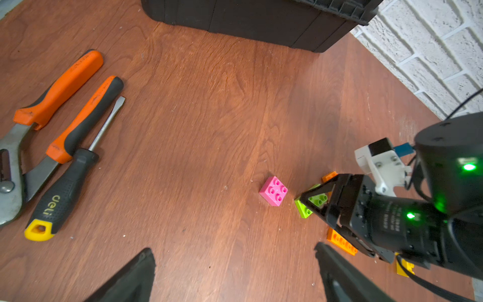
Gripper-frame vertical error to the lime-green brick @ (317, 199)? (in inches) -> Down: 4.2 in
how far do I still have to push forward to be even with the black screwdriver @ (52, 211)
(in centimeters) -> 5.6 cm
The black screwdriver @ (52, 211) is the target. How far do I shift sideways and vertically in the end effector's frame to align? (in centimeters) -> Left: 17.2 cm and down: 2.5 cm
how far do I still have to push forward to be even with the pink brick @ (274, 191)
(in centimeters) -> 14.4 cm
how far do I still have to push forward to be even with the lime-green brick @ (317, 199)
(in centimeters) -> 16.6 cm
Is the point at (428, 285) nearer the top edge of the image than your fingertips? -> No
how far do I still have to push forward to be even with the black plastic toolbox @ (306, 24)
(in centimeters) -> 31.2 cm
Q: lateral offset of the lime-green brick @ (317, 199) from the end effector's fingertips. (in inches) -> Right: 5.5 in
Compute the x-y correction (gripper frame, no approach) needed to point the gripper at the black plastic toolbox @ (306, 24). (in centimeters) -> Right: 12.4 cm and up: 14.9 cm
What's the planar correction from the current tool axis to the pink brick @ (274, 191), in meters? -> Right: 0.056 m and down: 0.074 m
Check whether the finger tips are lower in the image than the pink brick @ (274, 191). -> Yes
